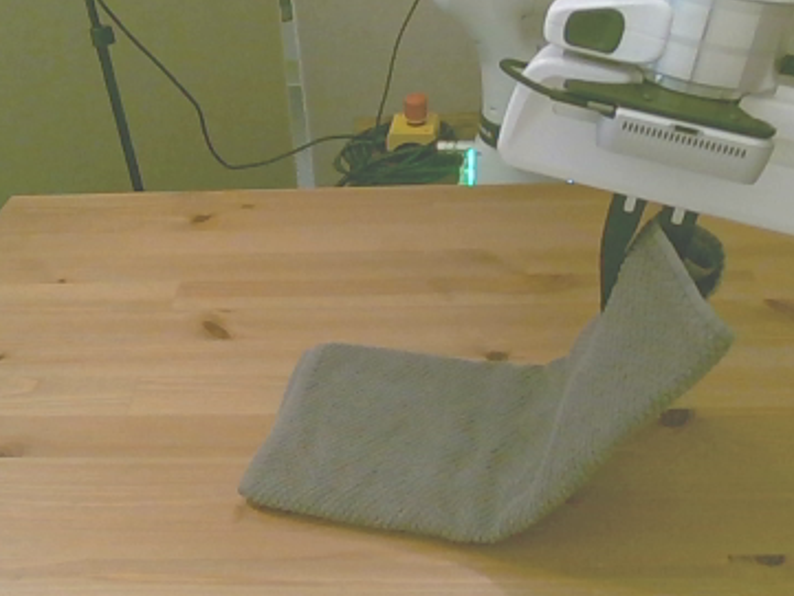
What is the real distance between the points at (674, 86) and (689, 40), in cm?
3.1
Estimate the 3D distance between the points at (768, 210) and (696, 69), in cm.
10.0
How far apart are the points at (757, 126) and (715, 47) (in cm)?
6.1
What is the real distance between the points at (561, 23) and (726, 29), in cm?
8.4
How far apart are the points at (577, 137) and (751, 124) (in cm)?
9.4
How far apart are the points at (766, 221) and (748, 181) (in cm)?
2.6
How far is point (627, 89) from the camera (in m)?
0.484
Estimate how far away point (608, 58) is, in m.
0.468
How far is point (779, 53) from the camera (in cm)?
45.3
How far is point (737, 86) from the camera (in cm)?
45.1
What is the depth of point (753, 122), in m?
0.474
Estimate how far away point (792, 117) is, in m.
0.467
